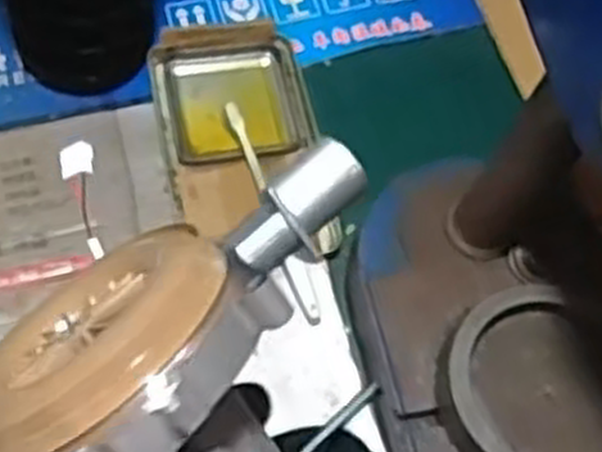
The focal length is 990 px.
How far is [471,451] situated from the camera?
2.075ft

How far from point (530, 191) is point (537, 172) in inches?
0.62

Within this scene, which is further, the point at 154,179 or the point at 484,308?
the point at 154,179

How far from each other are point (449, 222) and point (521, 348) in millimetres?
98

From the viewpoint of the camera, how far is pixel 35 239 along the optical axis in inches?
27.85

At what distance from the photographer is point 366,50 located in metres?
0.819

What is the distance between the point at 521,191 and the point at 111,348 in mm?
436

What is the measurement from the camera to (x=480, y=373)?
2.138 feet

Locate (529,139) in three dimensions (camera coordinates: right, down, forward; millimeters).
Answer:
(138, -55, 638)

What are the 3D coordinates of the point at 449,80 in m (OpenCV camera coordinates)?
(0.120, -0.121, 0.835)

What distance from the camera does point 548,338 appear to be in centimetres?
67.0

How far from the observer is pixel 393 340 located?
0.680 metres

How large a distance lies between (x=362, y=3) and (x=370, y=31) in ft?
0.100

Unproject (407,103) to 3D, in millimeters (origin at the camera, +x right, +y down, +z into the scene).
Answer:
(85, -101, 826)

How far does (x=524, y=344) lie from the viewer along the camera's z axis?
2.181ft

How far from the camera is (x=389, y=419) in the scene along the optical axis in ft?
2.200

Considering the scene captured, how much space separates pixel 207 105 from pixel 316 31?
0.384 feet

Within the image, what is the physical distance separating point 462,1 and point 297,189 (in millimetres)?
563

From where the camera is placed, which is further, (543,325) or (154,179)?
(154,179)

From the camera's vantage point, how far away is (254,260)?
0.319 m
